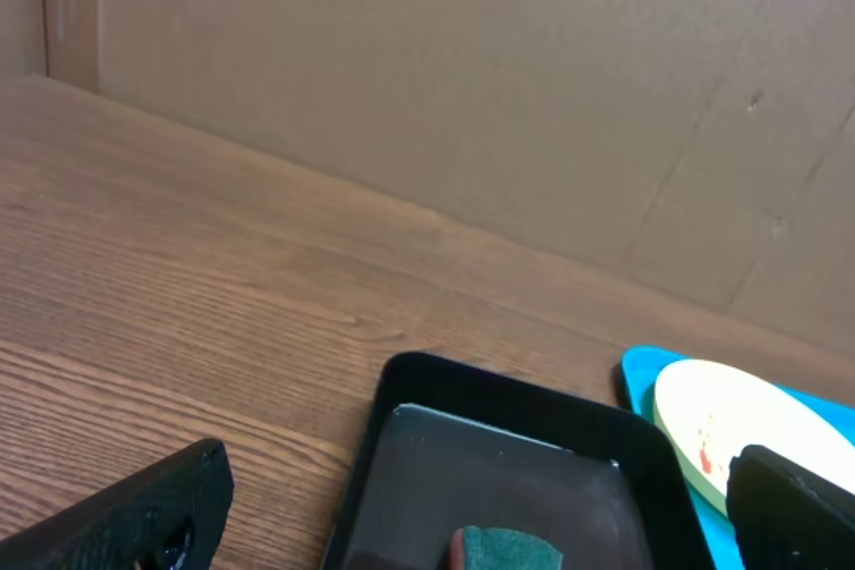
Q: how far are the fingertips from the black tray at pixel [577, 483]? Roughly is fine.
257mm.
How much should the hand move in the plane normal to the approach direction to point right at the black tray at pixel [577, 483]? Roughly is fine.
Right: 61mm, down: 185mm.
